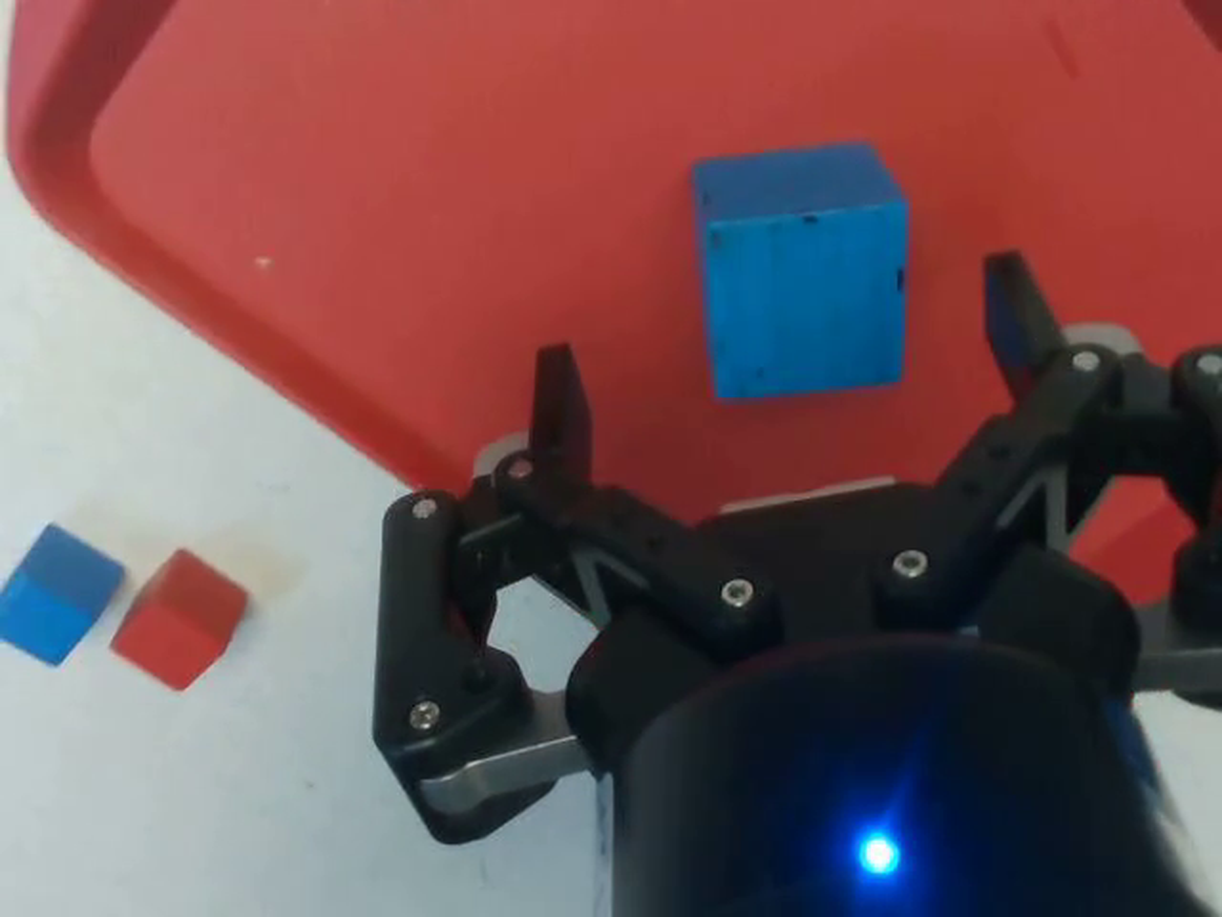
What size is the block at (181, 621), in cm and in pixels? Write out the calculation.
Real size ≈ 3.8 cm
Edges: (149, 671), (215, 571)
Size in pixels = √((215 − 149)² + (671 − 571)²) = 120 px
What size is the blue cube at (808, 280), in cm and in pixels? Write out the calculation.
Real size ≈ 6.7 cm
Edges: (797, 150), (818, 389)
Size in pixels = √((818 − 797)² + (389 − 150)²) = 240 px
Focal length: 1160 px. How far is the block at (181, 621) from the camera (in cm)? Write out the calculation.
Distance from the camera = focal length × real size / size in pixels = 1160 × 3.8 / 120 = 36.7 cm
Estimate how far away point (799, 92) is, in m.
0.31
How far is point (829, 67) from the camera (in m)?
0.31
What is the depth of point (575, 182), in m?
0.33
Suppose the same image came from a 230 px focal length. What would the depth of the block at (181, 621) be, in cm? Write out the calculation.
Distance from the camera = focal length × real size / size in pixels = 230 × 3.8 / 120 = 7.3 cm
